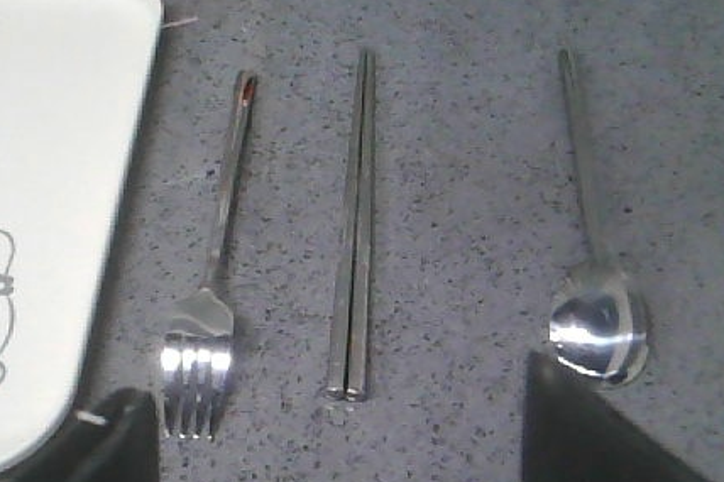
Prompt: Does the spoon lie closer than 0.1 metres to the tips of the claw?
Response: no

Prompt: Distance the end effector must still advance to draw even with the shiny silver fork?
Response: ~0.170 metres

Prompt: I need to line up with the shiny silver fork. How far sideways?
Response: 0.053 metres to the left

